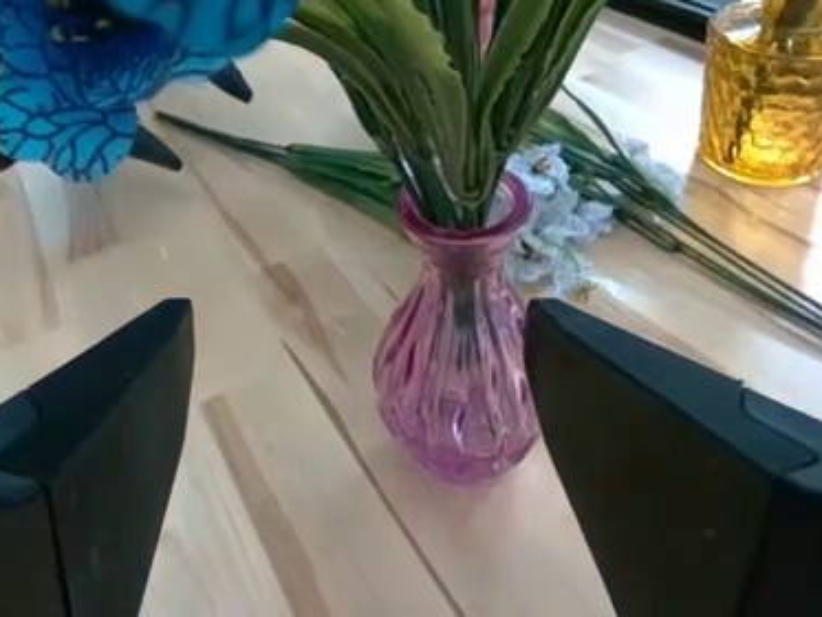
[request] How far is the pink vase at column 457, row 353 beyond where the jaws currently end, along the gripper axis? Round it.
[reply] Approximately 4 inches
[request] Does reaching the pink vase at column 457, row 353 mean moving the hand left or right?
[reply] Right
